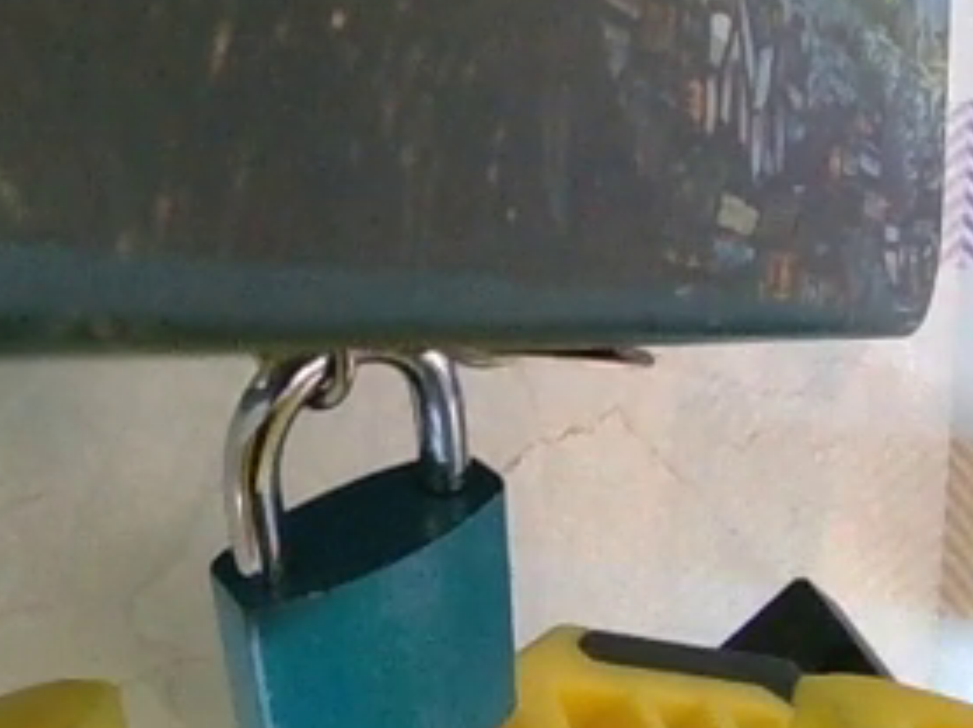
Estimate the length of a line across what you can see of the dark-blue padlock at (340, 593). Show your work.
Physical size ≈ 2.4 cm
Endpoints: (217, 604), (510, 580)
Size in the image = √((510 - 217)² + (604 - 580)²) = 294 px
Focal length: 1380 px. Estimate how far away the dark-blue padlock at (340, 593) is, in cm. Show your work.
Distance from the camera = focal length × physical size / size in the image = 1380 × 2.4 / 294 = 11.3 cm
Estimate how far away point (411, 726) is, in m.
0.111
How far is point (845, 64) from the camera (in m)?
0.119
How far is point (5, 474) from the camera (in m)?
0.138
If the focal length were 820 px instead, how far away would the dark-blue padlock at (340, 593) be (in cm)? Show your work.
Distance from the camera = focal length × physical size / size in the image = 820 × 2.4 / 294 = 6.7 cm
